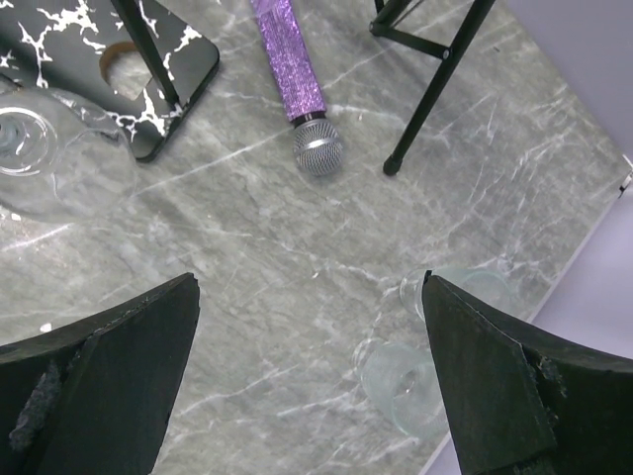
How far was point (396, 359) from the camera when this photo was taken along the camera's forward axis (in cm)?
36.8

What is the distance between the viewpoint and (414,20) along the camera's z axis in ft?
1.526

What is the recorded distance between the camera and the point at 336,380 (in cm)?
43.9

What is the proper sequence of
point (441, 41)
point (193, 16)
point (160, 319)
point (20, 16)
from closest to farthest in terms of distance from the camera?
point (160, 319), point (20, 16), point (193, 16), point (441, 41)

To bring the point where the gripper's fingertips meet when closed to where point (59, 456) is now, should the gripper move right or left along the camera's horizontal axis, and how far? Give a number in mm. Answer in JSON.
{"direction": "left", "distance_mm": 46}

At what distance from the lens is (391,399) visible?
340 millimetres

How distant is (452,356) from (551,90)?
0.540 meters

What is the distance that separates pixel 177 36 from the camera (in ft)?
1.232

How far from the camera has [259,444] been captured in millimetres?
416

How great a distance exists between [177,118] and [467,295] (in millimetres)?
347

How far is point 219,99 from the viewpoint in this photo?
0.404 meters

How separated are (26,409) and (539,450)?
89 mm

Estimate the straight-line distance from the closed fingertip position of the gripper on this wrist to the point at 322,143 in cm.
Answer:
25.8

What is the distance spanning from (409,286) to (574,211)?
0.882ft

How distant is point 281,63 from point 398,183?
0.606 ft

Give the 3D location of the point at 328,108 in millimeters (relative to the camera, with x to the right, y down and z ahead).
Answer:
(6, -142, 436)

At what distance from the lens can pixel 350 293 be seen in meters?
0.443

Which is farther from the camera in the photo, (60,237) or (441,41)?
(441,41)

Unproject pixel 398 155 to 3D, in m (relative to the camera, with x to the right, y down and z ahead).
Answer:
(0.080, -0.086, 0.422)

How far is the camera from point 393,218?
0.458 m

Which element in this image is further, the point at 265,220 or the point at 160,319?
the point at 265,220

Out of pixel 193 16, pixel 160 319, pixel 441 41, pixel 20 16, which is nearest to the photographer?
pixel 160 319

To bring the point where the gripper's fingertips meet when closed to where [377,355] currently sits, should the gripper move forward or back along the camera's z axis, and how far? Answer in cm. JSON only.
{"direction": "forward", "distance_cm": 24.7}

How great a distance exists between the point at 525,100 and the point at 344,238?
1.019ft

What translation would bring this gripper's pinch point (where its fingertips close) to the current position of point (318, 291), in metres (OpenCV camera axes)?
(0.000, 0.044, 0.284)

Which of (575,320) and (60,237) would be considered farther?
(575,320)

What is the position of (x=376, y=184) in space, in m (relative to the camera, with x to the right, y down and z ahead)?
(0.061, -0.059, 0.452)
